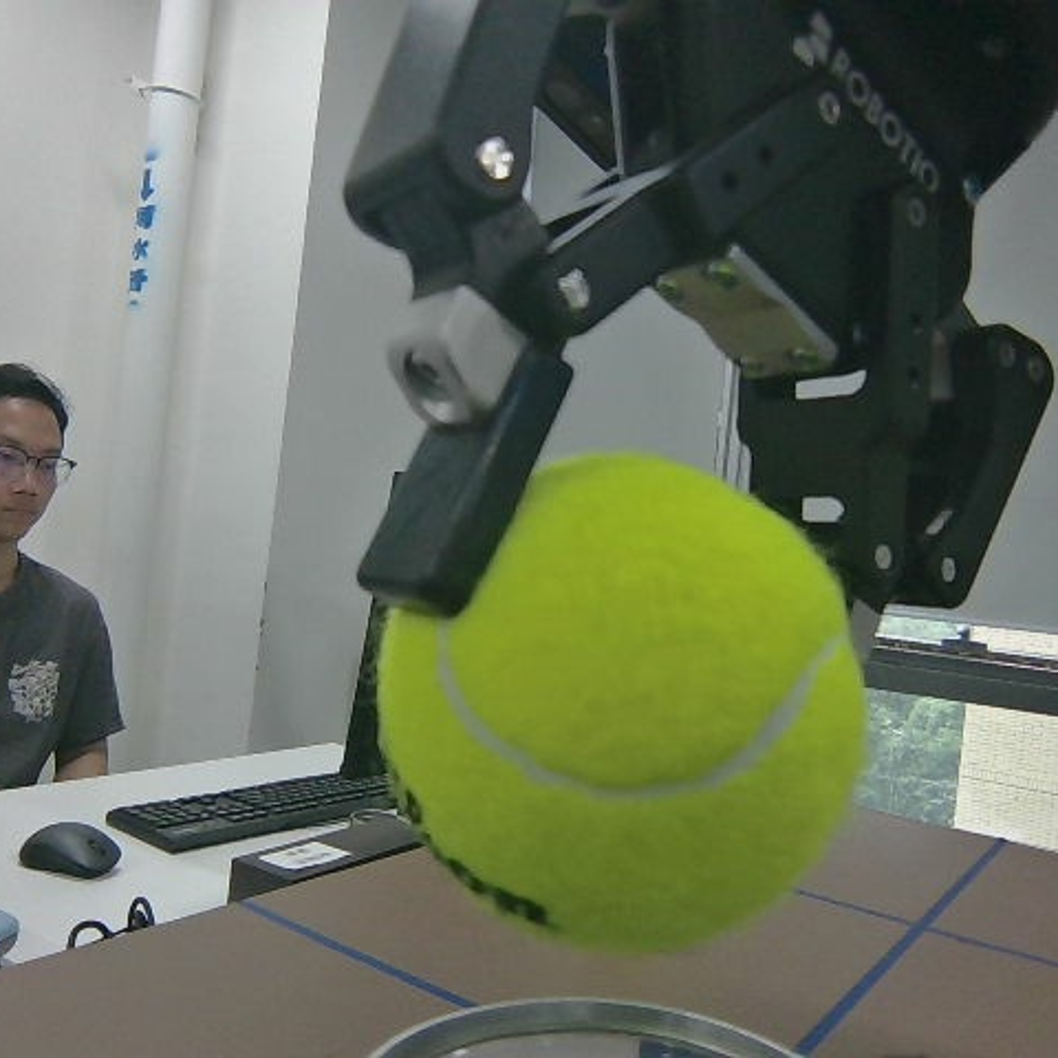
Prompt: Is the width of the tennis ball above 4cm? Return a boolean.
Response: True

